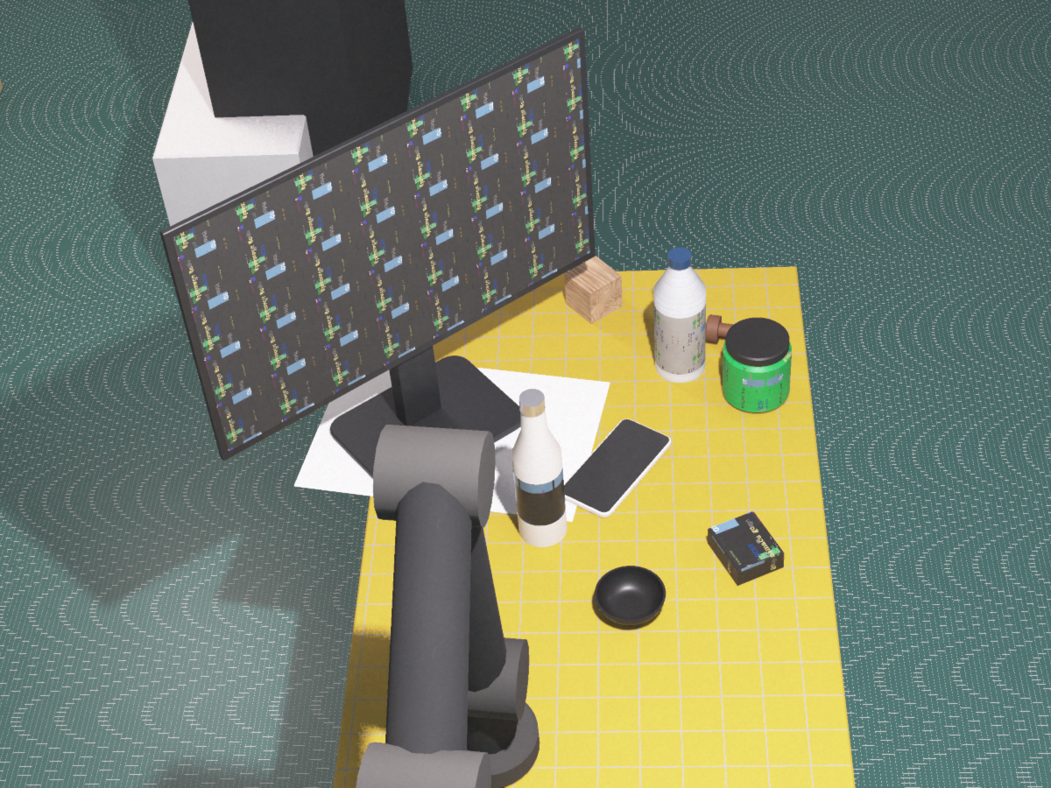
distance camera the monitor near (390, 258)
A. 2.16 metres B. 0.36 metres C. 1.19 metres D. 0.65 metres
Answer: A
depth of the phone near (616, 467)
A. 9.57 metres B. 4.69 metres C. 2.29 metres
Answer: C
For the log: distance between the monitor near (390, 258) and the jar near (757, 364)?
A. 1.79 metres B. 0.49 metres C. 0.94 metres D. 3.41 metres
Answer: B
